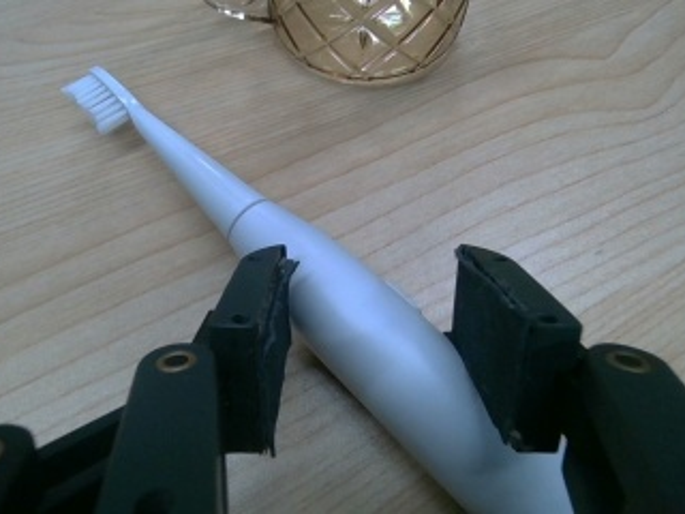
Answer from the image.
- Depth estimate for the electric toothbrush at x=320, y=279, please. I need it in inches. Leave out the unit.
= 3.7
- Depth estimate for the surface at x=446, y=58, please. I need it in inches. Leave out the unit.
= 6.7
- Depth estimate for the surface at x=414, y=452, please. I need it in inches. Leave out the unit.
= 4.2
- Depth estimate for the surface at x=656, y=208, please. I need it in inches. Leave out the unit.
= 5.7
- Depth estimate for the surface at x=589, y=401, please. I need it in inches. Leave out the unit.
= 2.6
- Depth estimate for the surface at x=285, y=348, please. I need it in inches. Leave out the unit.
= 3.6
